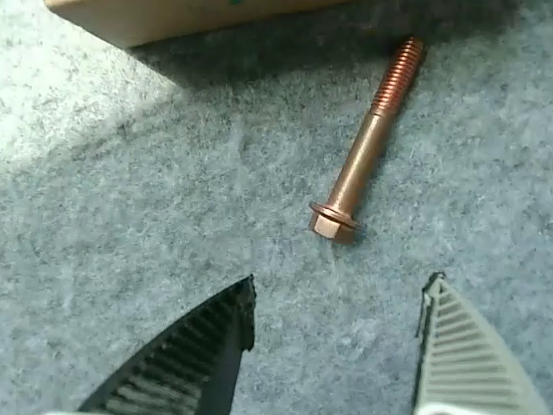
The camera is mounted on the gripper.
Operator: Who's farther from the camera here, the surface at column 167, row 397 or the copper bolt located at column 366, row 145? Reply in plain English.
Robot: The copper bolt located at column 366, row 145, by depth.
Operator: The surface at column 24, row 222 is how far from the copper bolt located at column 366, row 145, in millimetres? Reply in plain English.
Robot: Around 132 millimetres.
Operator: Depth estimate for the surface at column 513, row 102, please. (in millimetres) Reply in plain English.
Robot: It's 162 millimetres away.
Operator: What's the length of the vector from the surface at column 167, row 397 to the surface at column 145, row 189, in millimetres? Reply in plain English.
Robot: My estimate is 100 millimetres.
Operator: how far away is the surface at column 24, row 222 from the camera in this shot
(in millimetres) Reply in plain English.
Robot: About 173 millimetres.
